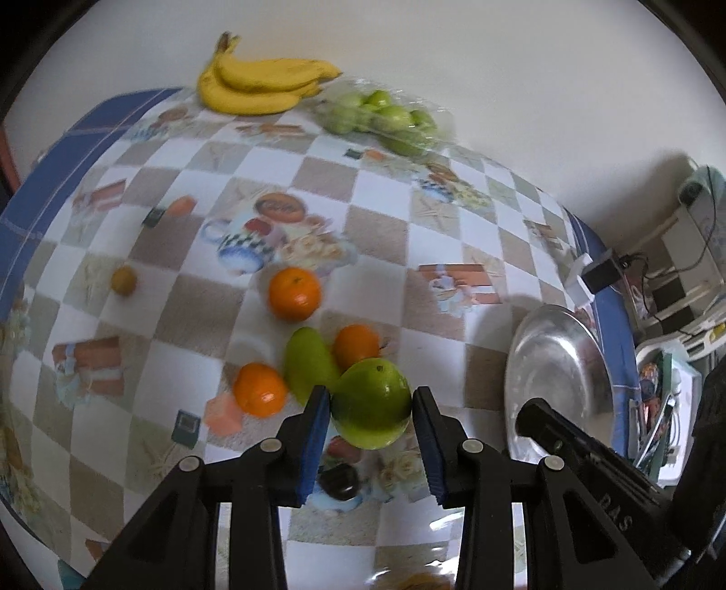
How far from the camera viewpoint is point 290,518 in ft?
0.507

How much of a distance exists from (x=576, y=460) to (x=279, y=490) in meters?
0.125

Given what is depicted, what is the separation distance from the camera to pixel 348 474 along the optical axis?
16.3 centimetres

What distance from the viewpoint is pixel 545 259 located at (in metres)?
0.355

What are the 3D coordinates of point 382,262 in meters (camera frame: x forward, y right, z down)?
(0.257, 0.013, -0.054)

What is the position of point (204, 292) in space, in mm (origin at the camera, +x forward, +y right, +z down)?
(197, -132, -22)

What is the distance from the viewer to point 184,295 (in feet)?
0.625

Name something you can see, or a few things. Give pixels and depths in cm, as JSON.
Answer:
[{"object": "green mango", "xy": [371, 402], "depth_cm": 10.6}, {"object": "tabletop", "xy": [191, 318], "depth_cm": 18.6}]

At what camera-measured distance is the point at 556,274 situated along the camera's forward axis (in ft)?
1.154

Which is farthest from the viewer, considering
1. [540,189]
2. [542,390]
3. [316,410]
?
[540,189]

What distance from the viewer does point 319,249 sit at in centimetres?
24.0

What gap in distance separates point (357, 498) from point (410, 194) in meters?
0.314

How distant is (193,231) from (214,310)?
0.086m

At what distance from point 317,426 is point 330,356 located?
8.8 centimetres

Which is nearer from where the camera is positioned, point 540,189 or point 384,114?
point 384,114

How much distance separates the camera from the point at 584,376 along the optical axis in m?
0.289

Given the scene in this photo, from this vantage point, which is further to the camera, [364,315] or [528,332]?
[528,332]

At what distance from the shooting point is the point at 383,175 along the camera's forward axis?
305mm
